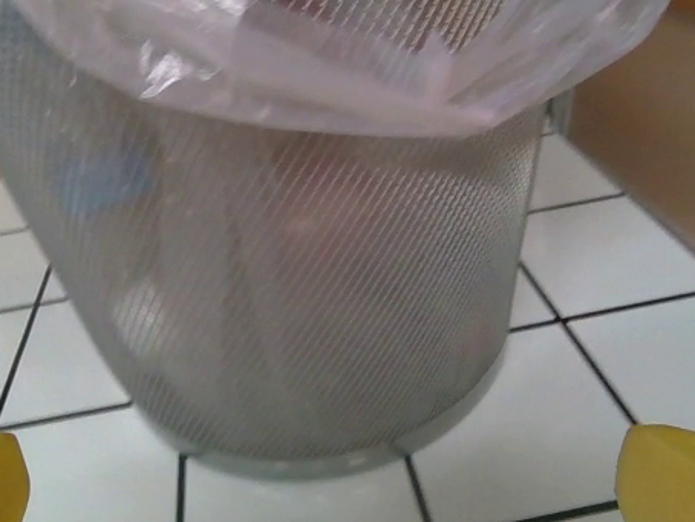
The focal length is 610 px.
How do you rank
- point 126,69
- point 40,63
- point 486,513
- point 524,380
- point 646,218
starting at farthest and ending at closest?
point 646,218, point 524,380, point 486,513, point 40,63, point 126,69

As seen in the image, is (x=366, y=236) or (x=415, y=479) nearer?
(x=366, y=236)

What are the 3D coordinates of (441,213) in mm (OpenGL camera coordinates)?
(30, 15, -193)

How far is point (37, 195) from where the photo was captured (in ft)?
0.627

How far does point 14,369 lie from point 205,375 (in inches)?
6.85

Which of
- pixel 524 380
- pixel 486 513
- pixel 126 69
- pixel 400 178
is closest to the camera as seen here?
pixel 126 69

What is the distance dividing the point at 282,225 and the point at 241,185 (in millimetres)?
18

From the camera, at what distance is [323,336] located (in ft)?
0.673

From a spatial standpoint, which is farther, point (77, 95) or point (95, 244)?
point (95, 244)

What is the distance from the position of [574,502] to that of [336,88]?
0.661 feet

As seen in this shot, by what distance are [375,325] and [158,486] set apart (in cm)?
13.4

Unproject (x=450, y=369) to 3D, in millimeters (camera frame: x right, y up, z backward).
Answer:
(41, -43, -248)

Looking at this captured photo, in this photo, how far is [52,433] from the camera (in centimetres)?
29.4

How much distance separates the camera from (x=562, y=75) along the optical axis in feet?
0.518

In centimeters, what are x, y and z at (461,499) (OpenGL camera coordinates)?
(4.6, -9.6, -25.1)

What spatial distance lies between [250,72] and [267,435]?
0.544ft

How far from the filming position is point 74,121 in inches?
6.23

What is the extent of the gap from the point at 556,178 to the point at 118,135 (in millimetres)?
354

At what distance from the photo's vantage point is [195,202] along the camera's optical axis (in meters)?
0.167

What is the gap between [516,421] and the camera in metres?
0.279

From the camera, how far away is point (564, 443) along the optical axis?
268 millimetres

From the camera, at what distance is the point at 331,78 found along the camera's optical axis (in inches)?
4.80

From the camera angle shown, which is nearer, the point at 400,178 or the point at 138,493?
the point at 400,178
